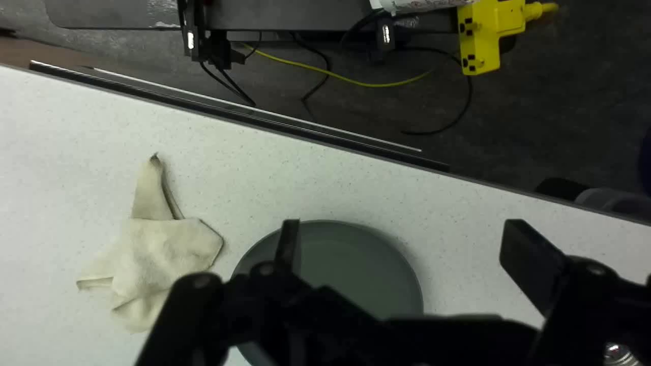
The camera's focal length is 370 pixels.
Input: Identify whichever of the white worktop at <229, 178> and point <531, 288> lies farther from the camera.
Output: The white worktop at <229, 178>, it's more distant.
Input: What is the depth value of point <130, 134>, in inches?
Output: That's 18.0 inches.
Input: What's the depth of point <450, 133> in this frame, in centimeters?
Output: About 138.2 centimeters.
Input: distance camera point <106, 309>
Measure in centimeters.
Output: Estimated at 52.1 centimeters.
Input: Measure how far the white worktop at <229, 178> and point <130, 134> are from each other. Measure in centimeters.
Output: Estimated: 12.9 centimeters.
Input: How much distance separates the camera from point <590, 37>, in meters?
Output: Estimated at 1.284 meters.
